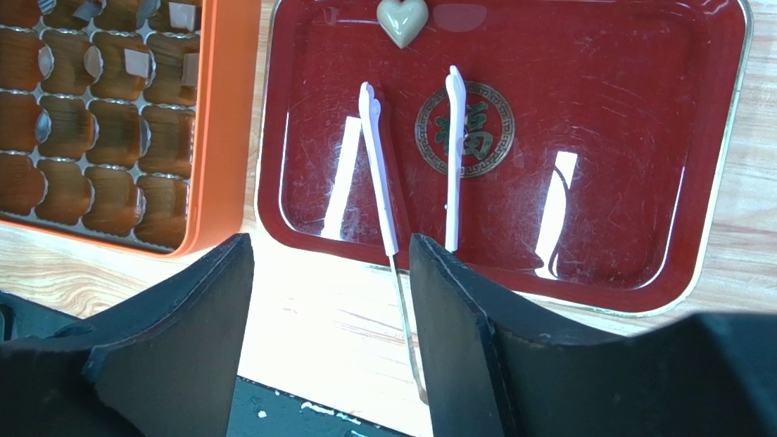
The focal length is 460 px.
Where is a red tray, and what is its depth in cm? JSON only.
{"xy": [597, 56], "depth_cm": 23.8}
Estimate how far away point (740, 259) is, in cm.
22.6
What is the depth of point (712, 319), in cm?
3.3
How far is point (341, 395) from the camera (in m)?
0.302
